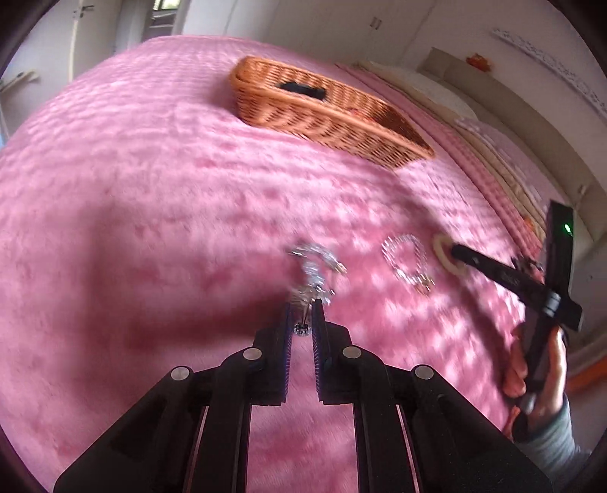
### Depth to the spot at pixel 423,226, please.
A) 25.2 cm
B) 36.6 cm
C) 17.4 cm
A

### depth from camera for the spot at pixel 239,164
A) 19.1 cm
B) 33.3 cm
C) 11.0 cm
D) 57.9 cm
A

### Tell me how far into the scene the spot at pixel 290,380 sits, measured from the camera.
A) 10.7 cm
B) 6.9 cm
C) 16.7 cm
A

